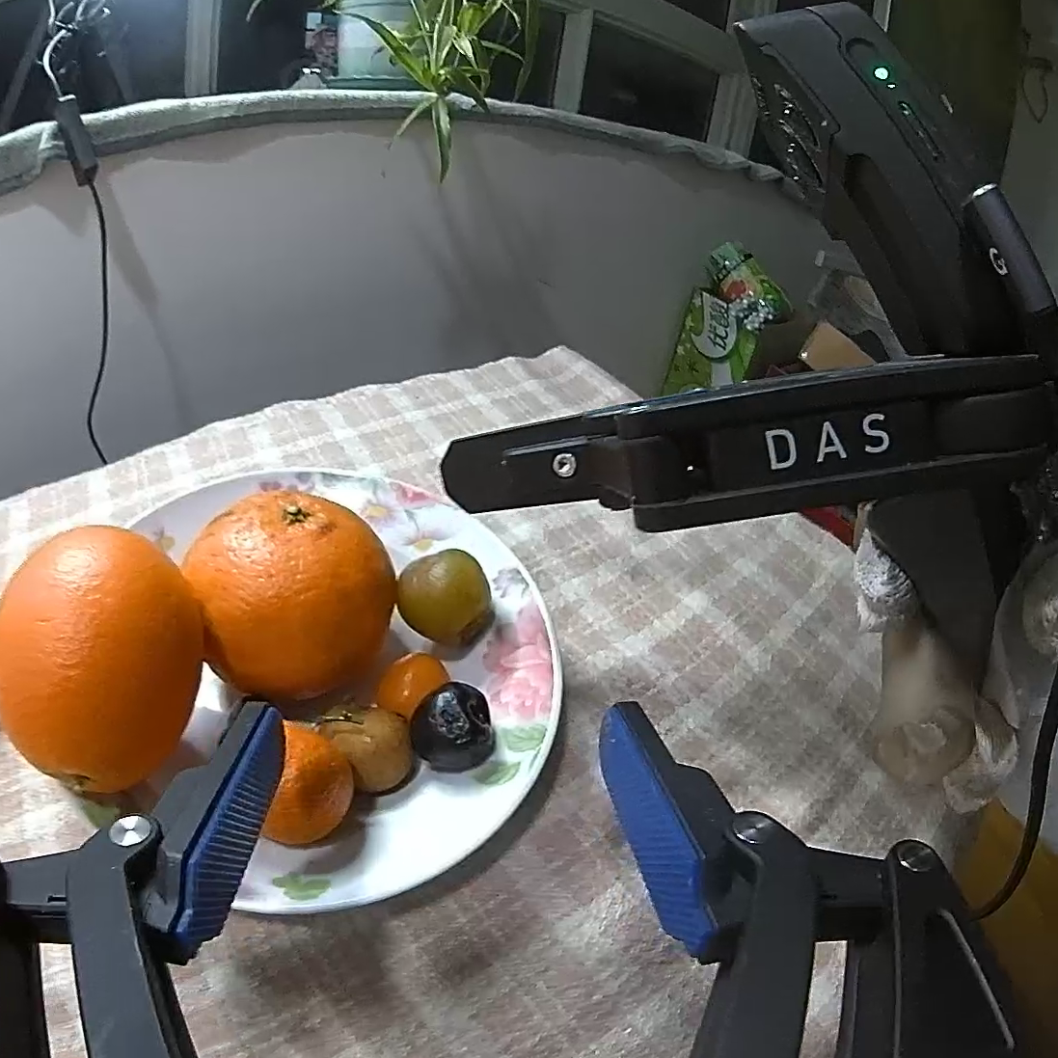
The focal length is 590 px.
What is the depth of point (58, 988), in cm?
11.3
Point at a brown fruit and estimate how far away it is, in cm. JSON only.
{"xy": [371, 748], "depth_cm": 16.4}
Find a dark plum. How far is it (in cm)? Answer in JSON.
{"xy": [452, 725], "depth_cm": 16.4}
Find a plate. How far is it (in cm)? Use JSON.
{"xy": [532, 718], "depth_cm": 17.6}
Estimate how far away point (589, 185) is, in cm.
50.7
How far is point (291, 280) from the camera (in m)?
0.434
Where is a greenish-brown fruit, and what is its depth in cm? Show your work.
Pixel: (445, 596)
Endpoints: (410, 561), (483, 634)
Apparent size = sqrt((483 - 410)^2 + (634 - 561)^2) = 103 px
Physical size: about 3.6 cm
Depth = focal length * physical size / apparent size = 590 * 3.6 / 103 = 20.6 cm
